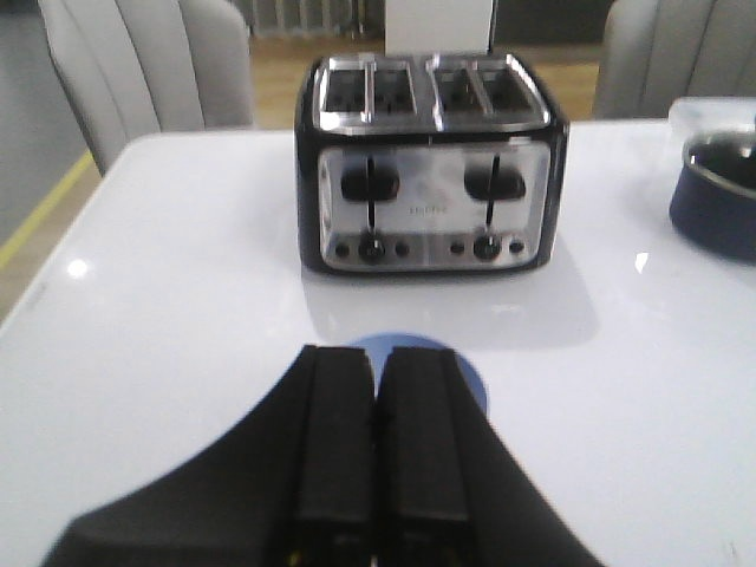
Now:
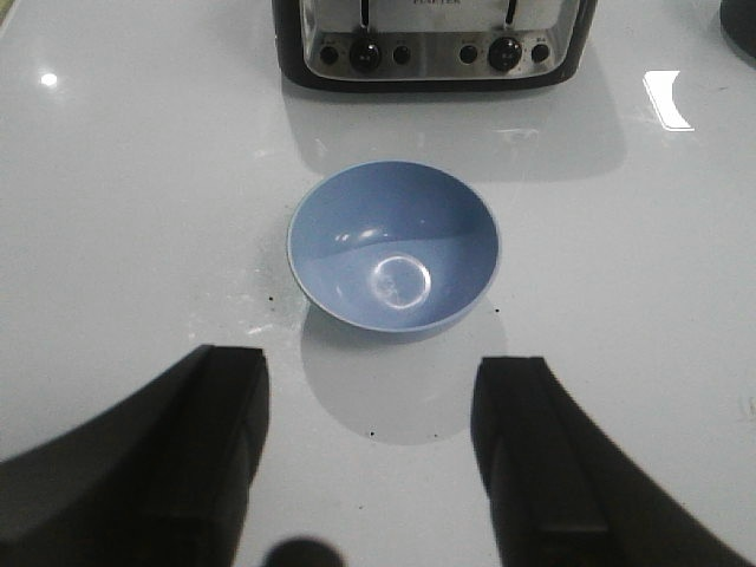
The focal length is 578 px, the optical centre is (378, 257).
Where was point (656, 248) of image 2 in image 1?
[634, 411]
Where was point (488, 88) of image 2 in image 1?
[476, 274]
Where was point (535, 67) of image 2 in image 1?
[513, 259]
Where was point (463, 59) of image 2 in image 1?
[453, 253]
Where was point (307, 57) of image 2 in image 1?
[324, 252]
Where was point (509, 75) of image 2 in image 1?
[492, 264]
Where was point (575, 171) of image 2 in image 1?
[556, 344]
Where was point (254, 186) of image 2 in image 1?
[275, 359]
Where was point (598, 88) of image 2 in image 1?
[570, 273]
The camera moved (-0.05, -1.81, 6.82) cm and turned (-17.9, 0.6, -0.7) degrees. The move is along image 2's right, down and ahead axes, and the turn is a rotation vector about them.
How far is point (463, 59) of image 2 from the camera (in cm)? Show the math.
Match in image 1: (453, 253)
Lens distortion: small
Without the rotation = (453, 253) rotated by (17.9, -0.6, 0.7) degrees = (452, 67)
Shift in x = 452 - 463 = -11 px
Pixels from centre = 452 - 378 = 74 px
Depth = (focal length × move right - pixels from centre × move ahead) / shift = (578 × (-0.05) - 74 × 6.82) / (-11) = (-28.9 - 504.68) / (-11) = -533.58 / (-11) = 48.5 cm
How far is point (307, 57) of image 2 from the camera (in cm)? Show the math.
Match in image 1: (324, 252)
Lens distortion: small
Without the rotation = (324, 252) rotated by (17.9, -0.6, 0.7) degrees = (316, 64)
Shift in x = 316 - 307 = 9 px, too small to triangulate
Depth ≈ 48.4 cm
